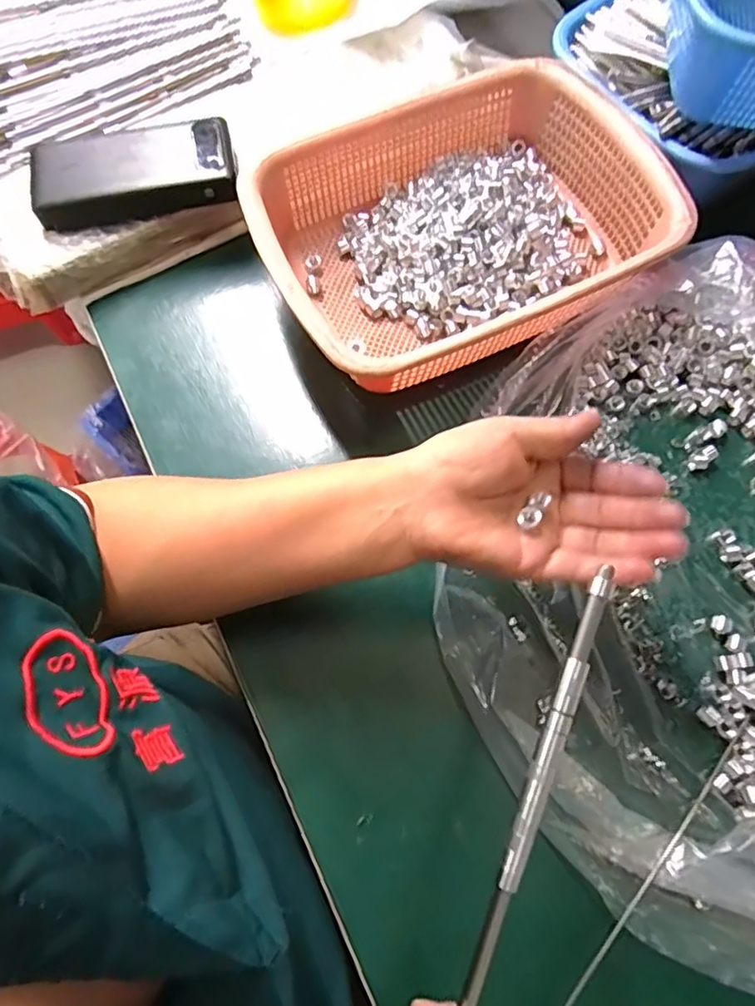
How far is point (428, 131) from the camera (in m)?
0.411
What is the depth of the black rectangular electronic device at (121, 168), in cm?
45.6
